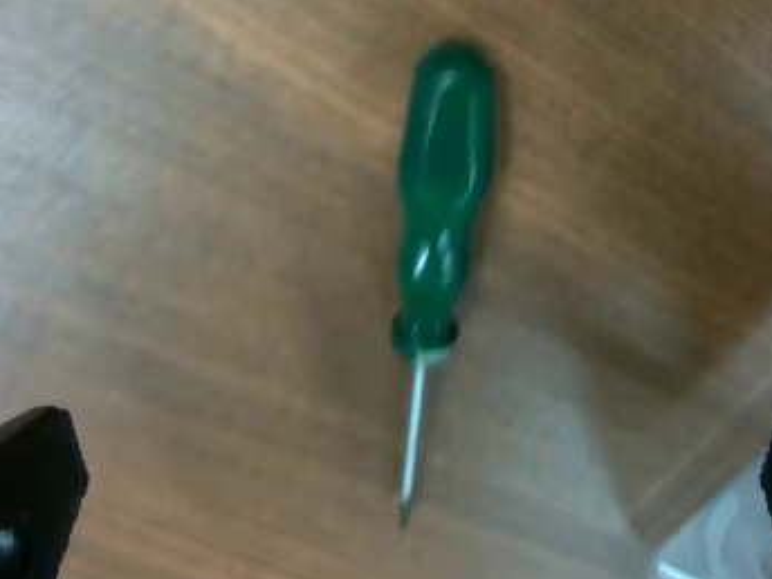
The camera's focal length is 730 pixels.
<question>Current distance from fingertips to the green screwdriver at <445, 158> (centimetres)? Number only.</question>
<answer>6.1</answer>
